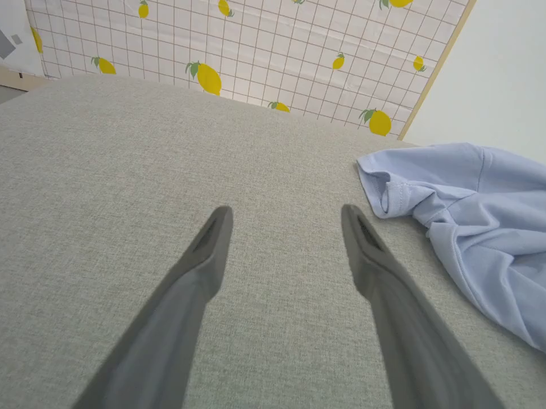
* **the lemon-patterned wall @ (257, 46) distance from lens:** 80.5 cm
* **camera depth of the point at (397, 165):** 30.9 cm
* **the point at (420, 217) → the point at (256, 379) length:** 19.1 cm
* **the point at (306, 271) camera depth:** 20.2 cm
